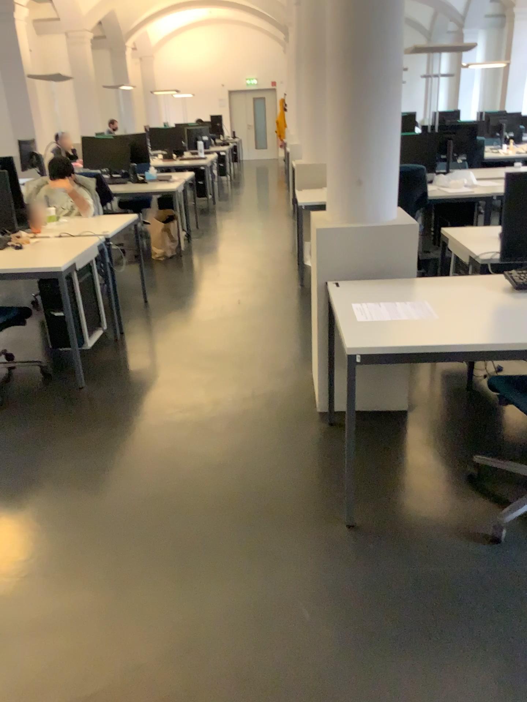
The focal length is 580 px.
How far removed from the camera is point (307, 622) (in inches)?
70.4

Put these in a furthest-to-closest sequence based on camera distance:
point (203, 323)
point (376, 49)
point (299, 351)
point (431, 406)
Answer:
point (203, 323) > point (299, 351) > point (431, 406) > point (376, 49)

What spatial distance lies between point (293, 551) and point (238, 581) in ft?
0.78

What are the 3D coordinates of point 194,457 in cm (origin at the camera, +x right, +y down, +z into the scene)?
(-31, 53, 269)

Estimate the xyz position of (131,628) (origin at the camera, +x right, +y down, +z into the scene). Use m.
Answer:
(-0.40, 0.88, 1.80)

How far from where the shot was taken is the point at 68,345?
132 inches

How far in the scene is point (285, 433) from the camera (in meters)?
2.87

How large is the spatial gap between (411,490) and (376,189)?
1.34 m

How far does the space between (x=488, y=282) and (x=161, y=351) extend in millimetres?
2205

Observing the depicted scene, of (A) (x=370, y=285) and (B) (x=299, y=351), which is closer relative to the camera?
(A) (x=370, y=285)

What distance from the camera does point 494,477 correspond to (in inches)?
96.1

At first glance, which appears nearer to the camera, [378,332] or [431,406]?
[378,332]

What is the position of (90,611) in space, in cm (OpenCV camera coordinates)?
(-55, 86, 187)

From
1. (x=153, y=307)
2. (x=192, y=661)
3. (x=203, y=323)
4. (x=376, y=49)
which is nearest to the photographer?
(x=192, y=661)

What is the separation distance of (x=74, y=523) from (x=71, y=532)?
50 mm

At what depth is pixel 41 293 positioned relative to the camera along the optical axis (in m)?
3.37

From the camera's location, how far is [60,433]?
2.96 m

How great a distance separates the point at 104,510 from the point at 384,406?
1419mm

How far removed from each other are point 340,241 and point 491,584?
1.54 meters

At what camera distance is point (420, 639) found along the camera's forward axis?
1.72 meters

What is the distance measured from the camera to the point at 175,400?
3.24m

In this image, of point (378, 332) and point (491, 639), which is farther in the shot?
point (378, 332)

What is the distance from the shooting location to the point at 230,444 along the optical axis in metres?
2.79
